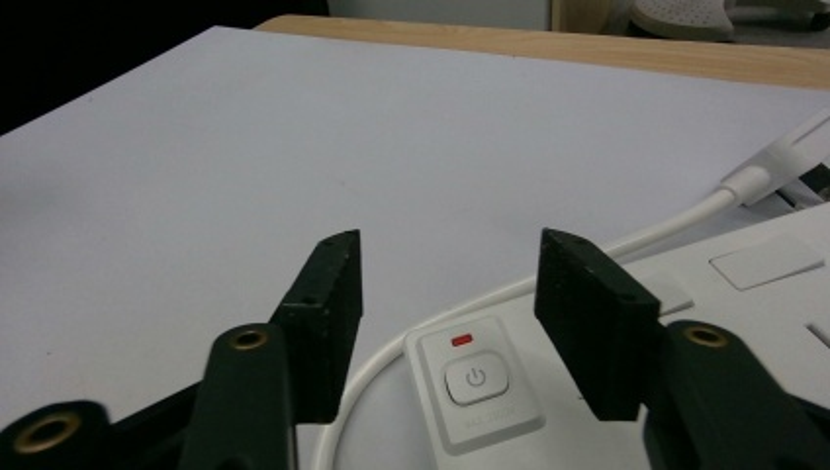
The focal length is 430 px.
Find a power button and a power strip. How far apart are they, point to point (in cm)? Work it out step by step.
Power button: pixel (476, 376), depth ~ 12.7 cm
Power strip: pixel (742, 281), depth ~ 13.4 cm
Offset in the image plane ~ 9.0 cm
Depth offset = 13.4 - 12.7 = 0.7 cm
Straight-line distance = sqrt(offset in the image plane**2 + depth offset**2) = sqrt(9.0**2 + 0.7**2) = 9.0 cm
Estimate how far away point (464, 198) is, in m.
0.222
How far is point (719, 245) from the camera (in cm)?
14.5
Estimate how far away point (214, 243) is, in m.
0.234
